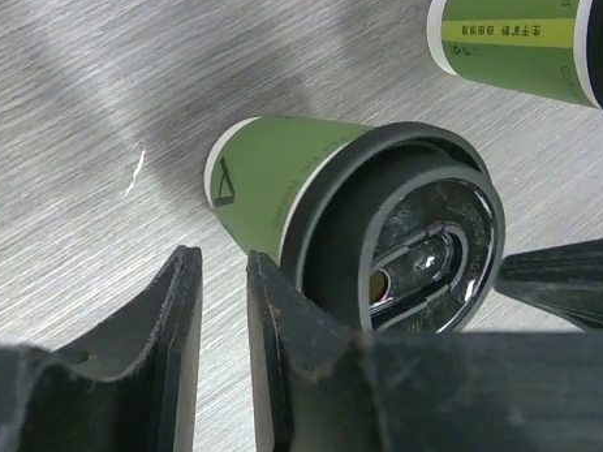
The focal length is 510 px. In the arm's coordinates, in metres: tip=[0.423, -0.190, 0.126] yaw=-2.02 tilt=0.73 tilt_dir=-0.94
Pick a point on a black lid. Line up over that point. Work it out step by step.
Black lid: pixel (405, 252)
Going straight down, the gripper lands at: (137, 181)
Gap right in the picture ≈ 0.057 m
Gap up in the picture ≈ -0.003 m
Picture right, in the arm's axes = (cos(yaw), sin(yaw)) = (cos(-2.02), sin(-2.02)) = (-0.434, -0.901)
Picture up, in the arm's axes = (-sin(yaw), cos(yaw)) = (0.901, -0.434)
Move = gap right × picture right + gap up × picture up = 0.057 × (-0.434, -0.901) + (-0.003) × (0.901, -0.434) = (-0.027, -0.050) m
Target = tip + move = (0.423, -0.190) + (-0.027, -0.050) = (0.396, -0.240) m
Length of the move = √((-0.027)² + (-0.050)²) = 0.057 m
Lined up before moving (within 0.02 m)? 0.057 ≥ 0.02, so no
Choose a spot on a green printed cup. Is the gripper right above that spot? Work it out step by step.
Green printed cup: pixel (547, 20)
Going straight down, the gripper lands at: (137, 181)
Gap right in the picture ≈ 0.159 m
Gap up in the picture ≈ 0.073 m
Picture right, in the arm's axes = (cos(yaw), sin(yaw)) = (cos(-2.02), sin(-2.02)) = (-0.434, -0.901)
Picture up, in the arm's axes = (-sin(yaw), cos(yaw)) = (0.901, -0.434)
Move = gap right × picture right + gap up × picture up = 0.159 × (-0.434, -0.901) + 0.073 × (0.901, -0.434) = (-0.003, -0.175) m
Target = tip + move = (0.423, -0.190) + (-0.003, -0.175) = (0.420, -0.365) m
Length of the move = √((-0.003)² + (-0.175)²) = 0.175 m
Lined up (within 0.02 m)? 0.175 ≥ 0.02, so no
